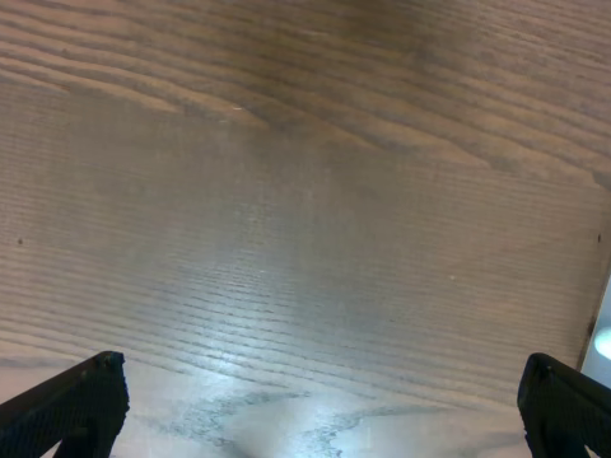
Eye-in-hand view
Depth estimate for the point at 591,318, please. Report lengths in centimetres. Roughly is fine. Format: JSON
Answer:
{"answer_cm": 31}
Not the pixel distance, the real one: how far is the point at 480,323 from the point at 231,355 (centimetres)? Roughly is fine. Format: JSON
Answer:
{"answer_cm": 18}
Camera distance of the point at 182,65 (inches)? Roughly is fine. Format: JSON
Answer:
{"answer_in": 11}
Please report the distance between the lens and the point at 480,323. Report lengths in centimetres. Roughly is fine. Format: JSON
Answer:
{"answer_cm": 30}
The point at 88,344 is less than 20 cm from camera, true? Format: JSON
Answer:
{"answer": false}
